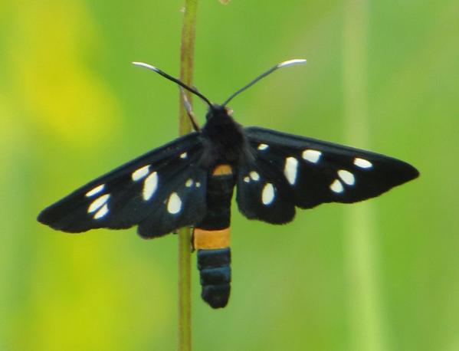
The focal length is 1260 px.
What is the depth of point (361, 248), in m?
0.138
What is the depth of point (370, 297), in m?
0.138
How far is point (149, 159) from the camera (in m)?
0.120
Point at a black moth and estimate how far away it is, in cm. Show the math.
Pixel: (213, 182)
Opposite edges: (38, 216), (412, 167)
Apparent span = sqrt((412 - 38)^2 + (216 - 167)^2) = 377 px
Real span: about 3.7 cm
Depth = focal length * real span / apparent span = 1260 * 3.7 / 377 = 12.4 cm
